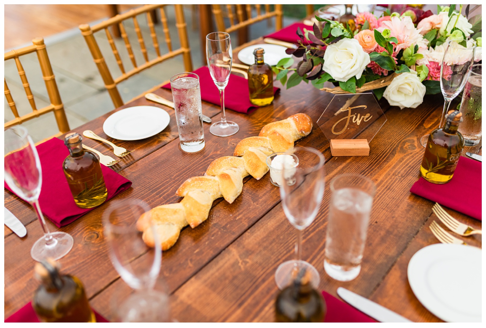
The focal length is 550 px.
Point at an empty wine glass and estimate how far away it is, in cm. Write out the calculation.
Position in the image: (301, 206)
Opposite edges: (286, 285), (307, 148)
Apparent size = √((307 − 286)² + (285 − 148)²) = 139 px
True size ≈ 19.2 cm
Distance from the camera = focal length × true size ÷ apparent size = 550 × 19.2 ÷ 139 = 76.0 cm
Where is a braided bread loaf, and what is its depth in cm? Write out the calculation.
Position in the image: (222, 180)
Opposite edges: (144, 240), (307, 116)
Apparent size = √((307 − 144)² + (240 − 116)²) = 205 px
True size ≈ 36.7 cm
Distance from the camera = focal length × true size ÷ apparent size = 550 × 36.7 ÷ 205 = 98.5 cm
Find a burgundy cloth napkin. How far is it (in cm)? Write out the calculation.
Position in the image: (59, 186)
Opposite edges: (4, 182), (107, 200)
Apparent size = √((107 − 4)² + (200 − 182)²) = 105 px
True size ≈ 19.4 cm
Distance from the camera = focal length × true size ÷ apparent size = 550 × 19.4 ÷ 105 = 101.6 cm
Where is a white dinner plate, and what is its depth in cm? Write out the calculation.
Position in the image: (448, 281)
Opposite edges: (426, 247), (475, 322)
Apparent size = √((475 − 426)² + (322 − 247)²) = 90 px
True size ≈ 13.0 cm
Distance from the camera = focal length × true size ÷ apparent size = 550 × 13.0 ÷ 90 = 79.4 cm
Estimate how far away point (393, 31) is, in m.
1.19
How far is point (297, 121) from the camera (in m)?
1.14
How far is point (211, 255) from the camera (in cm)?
86.9
